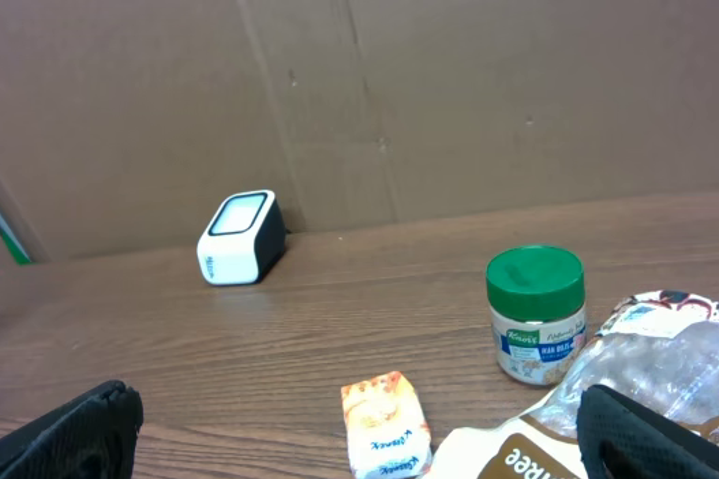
> In a mirrored copy of the camera image, which side of the jar would the scanner appear on: right or left?
Right.
> Does the scanner fail to be nearer the camera than the jar?
Yes.
> Suppose the jar and the scanner were aligned directly in front of the lens, one behind the other. Which would be hidden, the scanner or the jar?
The scanner.
> If a robot that mixes up left and right were told to grab the one on the left in this view, which of the scanner or the jar would it grab?
The jar.
